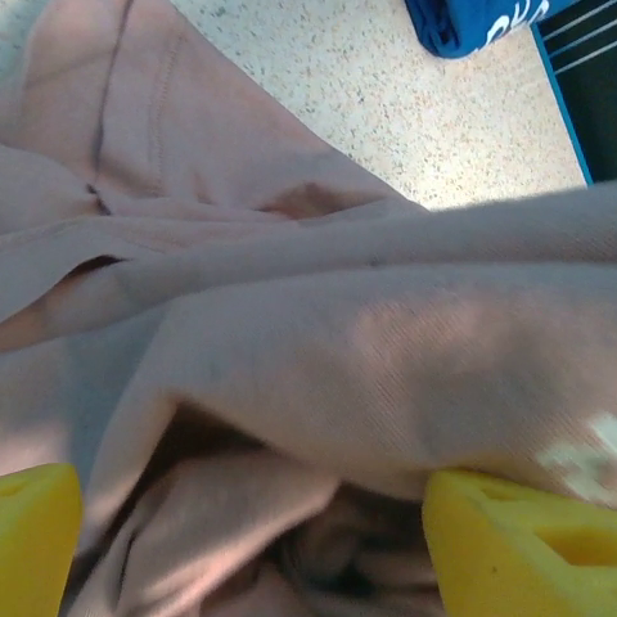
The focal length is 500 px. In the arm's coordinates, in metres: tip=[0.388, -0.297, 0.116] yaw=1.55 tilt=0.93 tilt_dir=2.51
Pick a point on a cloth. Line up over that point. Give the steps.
Cloth: pixel (194, 309)
Spot straight below the gripper: (188, 481)
Offset right in the image ≈ -0.006 m
Offset up in the image ≈ 0.037 m
Image right, in the arm's axes = (cos(yaw), sin(yaw)) = (cos(1.55), sin(1.55)) = (0.021, 1.000)
Image up, in the arm's axes = (-sin(yaw), cos(yaw)) = (-1.000, 0.021)
Move = offset right × image right + offset up × image up = -0.006 × (0.021, 1.000) + 0.037 × (-1.000, 0.021) = (-0.037, -0.005) m
Goal = tip + move = (0.388, -0.297) + (-0.037, -0.005) = (0.351, -0.302) m
Length of the move = √((-0.037)² + (-0.005)²) = 0.037 m
Lined up already (within 0.02 m)? 0.037 ≥ 0.02, so no
